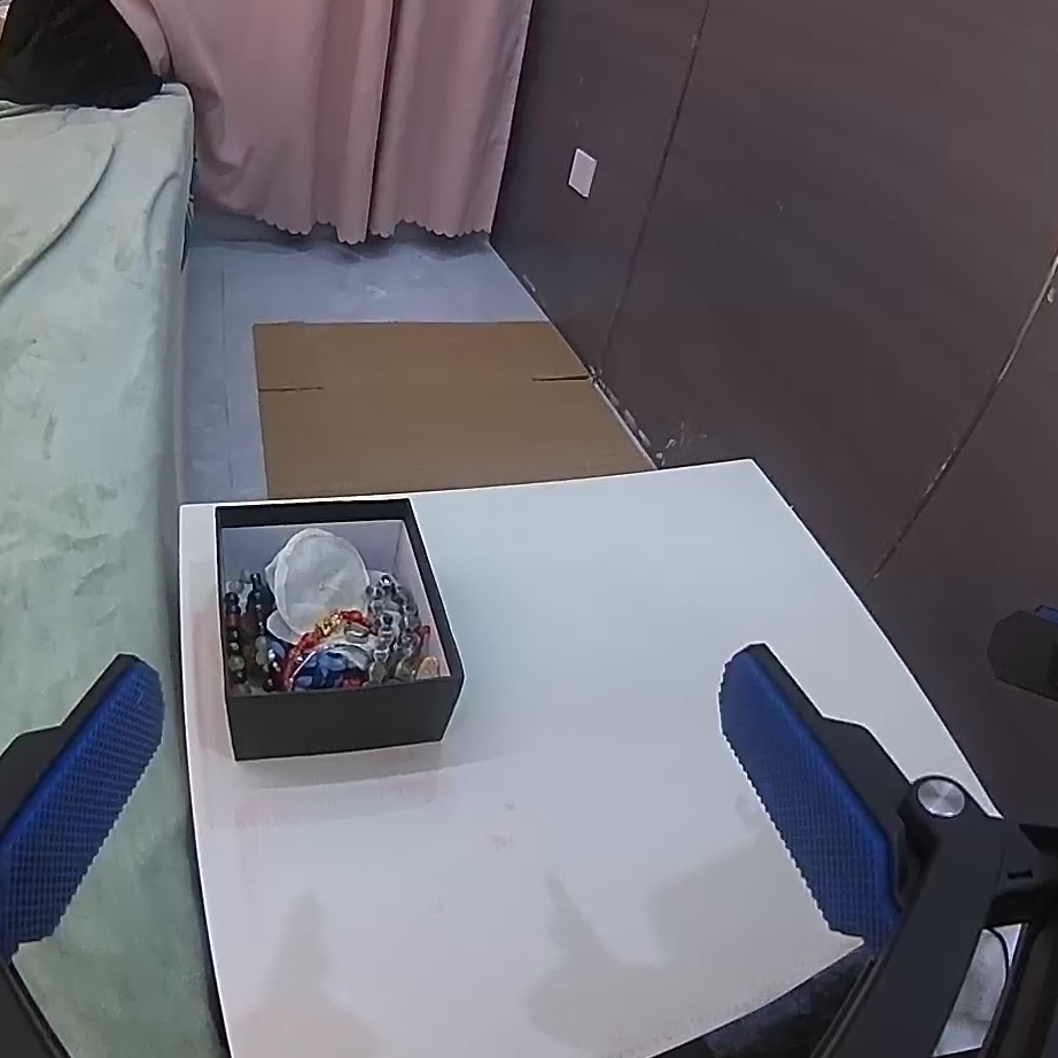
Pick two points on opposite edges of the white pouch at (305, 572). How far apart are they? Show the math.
Actual size ~ 4.3 cm
Edges: (289, 540), (328, 616)
Size in the image = sqrt((328 - 289)**2 + (616 - 540)**2) = 85 px
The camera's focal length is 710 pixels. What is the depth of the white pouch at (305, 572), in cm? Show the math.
Distance from the camera = focal length * actual size / size in the image = 710 * 4.3 / 85 = 35.9 cm
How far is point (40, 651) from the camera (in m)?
0.327
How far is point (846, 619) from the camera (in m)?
0.428
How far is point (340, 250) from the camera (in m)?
1.801
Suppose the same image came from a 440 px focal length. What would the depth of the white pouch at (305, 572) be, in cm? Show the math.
Distance from the camera = focal length * actual size / size in the image = 440 * 4.3 / 85 = 22.3 cm
